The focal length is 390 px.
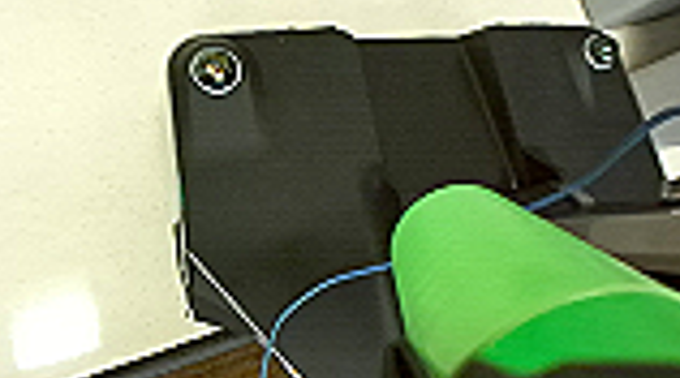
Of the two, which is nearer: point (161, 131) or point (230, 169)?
point (230, 169)

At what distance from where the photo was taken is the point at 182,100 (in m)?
0.423

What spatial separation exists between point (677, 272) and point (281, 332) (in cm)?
31.2

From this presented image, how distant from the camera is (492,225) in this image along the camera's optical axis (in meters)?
0.165

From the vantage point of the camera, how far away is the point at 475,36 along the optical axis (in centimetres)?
55.1

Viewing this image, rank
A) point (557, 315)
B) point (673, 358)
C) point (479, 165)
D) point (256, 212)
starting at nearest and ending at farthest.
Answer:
point (673, 358) → point (557, 315) → point (256, 212) → point (479, 165)

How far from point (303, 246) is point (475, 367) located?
31.2 centimetres

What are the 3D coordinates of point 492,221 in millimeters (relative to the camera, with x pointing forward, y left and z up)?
(168, -66, -14)

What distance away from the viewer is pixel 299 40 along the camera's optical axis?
0.464 meters

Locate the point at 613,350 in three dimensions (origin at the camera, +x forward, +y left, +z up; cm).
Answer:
(15.9, -11.3, -6.7)

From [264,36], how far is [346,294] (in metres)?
0.306

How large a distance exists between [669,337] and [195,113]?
16.43 inches

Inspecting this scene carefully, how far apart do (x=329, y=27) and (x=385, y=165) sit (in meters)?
0.182

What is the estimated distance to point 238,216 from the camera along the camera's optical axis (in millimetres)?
406

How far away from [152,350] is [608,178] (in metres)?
0.736

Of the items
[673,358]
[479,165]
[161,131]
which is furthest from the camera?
[161,131]

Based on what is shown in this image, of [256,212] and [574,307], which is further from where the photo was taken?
[256,212]

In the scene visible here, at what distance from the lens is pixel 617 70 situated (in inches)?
22.47

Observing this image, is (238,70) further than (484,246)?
Yes

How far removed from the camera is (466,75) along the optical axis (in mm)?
557

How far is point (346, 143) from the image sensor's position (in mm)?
443

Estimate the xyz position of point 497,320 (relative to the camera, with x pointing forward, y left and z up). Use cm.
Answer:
(12.3, -5.0, -4.2)

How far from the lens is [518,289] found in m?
0.128
